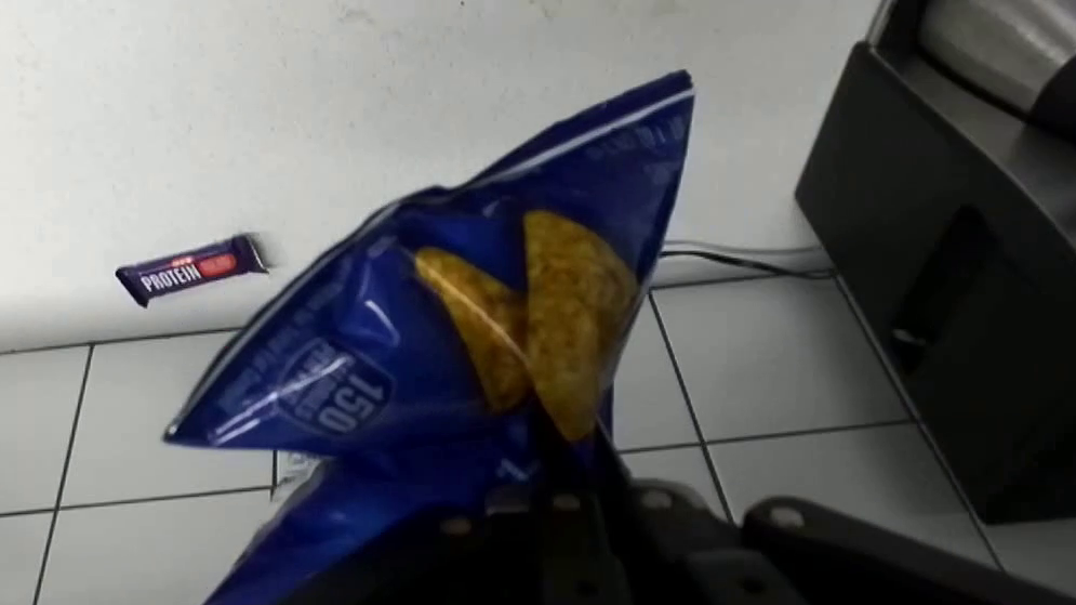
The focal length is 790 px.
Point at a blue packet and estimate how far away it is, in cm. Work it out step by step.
Pixel: (451, 323)
Edge pixels: (400, 200), (507, 424)
Span in pixels = √((507 - 400)² + (424 - 200)²) = 248 px
Physical span ≈ 4.8 cm
Depth = focal length × physical span / span in pixels = 790 × 4.8 / 248 = 15.3 cm
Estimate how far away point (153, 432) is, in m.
0.789
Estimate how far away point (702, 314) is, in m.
0.853
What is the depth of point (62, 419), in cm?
80.4
